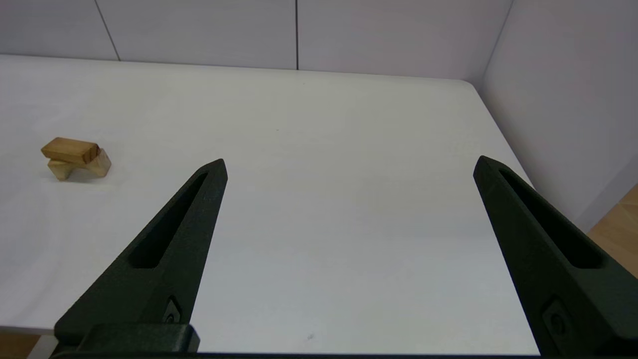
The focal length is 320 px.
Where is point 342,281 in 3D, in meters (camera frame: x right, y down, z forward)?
(0.022, 0.098, 0.312)

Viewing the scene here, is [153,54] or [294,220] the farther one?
[153,54]

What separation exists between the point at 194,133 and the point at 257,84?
191 millimetres

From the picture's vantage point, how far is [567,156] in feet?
1.283

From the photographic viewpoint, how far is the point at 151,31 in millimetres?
606

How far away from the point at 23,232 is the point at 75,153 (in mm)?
100

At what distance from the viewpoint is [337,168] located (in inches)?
17.40

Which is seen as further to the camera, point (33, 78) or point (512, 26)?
point (33, 78)

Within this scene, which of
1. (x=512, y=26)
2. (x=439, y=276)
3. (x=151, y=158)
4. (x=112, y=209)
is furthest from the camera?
(x=512, y=26)

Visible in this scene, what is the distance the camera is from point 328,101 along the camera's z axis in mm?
581

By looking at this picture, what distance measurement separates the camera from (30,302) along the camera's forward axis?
28.9 centimetres

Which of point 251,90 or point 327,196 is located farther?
point 251,90

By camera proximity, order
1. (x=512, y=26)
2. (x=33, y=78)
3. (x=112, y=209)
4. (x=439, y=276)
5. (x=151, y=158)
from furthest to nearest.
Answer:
(x=33, y=78) > (x=512, y=26) > (x=151, y=158) > (x=112, y=209) > (x=439, y=276)

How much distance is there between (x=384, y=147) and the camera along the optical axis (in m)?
0.481

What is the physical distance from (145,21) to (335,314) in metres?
0.618

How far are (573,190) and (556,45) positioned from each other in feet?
0.650

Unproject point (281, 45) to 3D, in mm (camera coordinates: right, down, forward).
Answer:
(-72, -256, 609)

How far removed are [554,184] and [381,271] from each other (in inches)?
10.61

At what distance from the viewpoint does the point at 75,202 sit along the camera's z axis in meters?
0.382

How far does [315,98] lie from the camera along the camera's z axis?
58.9 cm

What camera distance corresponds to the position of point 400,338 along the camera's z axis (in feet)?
0.895

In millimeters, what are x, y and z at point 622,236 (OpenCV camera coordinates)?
(347, 65, 367)

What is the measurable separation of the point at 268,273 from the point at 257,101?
355 millimetres
